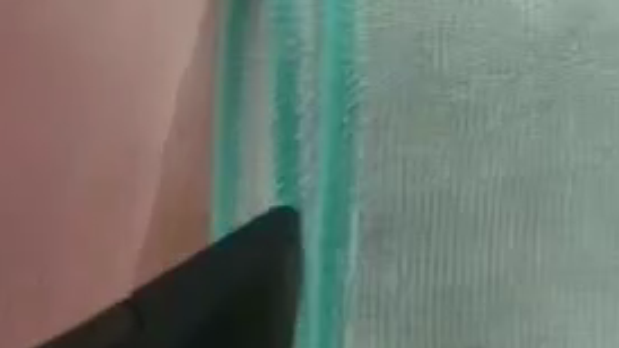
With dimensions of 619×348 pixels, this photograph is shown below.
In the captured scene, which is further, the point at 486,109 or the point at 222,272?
the point at 486,109

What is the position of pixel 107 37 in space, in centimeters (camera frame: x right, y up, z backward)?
(-4.3, 3.0, -16.6)

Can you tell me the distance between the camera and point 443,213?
6.23 inches

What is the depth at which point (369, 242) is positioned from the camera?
153 mm

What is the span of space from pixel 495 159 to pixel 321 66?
0.045 metres

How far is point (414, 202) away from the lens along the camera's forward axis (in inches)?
6.15

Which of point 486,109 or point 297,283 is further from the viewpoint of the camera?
point 486,109

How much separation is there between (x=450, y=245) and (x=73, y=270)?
79mm

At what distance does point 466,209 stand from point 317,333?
1.64 inches

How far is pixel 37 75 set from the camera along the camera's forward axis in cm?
16.3

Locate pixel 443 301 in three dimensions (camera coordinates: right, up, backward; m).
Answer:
(0.029, -0.028, -0.158)

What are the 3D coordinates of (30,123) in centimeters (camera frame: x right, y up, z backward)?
(-5.7, 1.1, -16.2)

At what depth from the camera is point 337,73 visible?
0.151m

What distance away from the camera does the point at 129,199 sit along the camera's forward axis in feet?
0.542

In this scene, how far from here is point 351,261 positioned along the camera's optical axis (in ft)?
0.499

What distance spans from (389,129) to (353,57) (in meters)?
0.017

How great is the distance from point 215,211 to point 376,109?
0.139 ft

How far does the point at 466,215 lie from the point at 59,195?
0.283 ft

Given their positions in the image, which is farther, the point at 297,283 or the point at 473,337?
the point at 473,337

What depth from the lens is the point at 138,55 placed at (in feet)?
0.549

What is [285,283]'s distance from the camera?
97 mm
